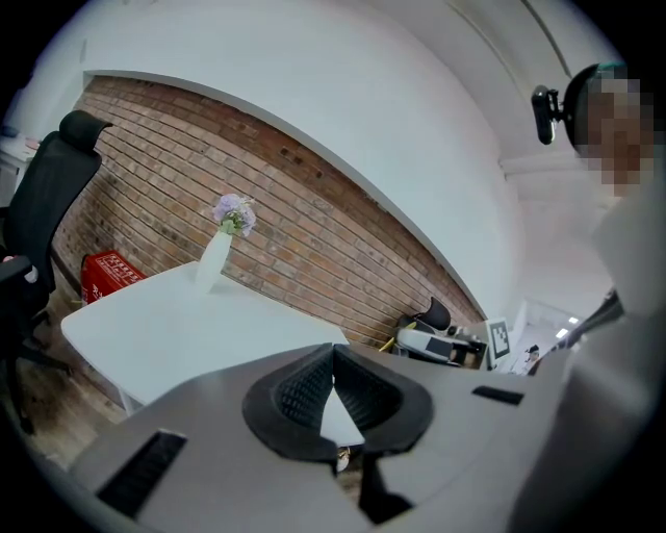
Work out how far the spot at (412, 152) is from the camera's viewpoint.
0.656m

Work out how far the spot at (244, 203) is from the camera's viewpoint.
0.383m

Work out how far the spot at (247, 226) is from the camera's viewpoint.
0.443m

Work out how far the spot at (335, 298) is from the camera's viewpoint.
0.843m

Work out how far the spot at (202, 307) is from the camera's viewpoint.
0.383m

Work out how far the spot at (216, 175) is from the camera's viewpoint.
0.552m

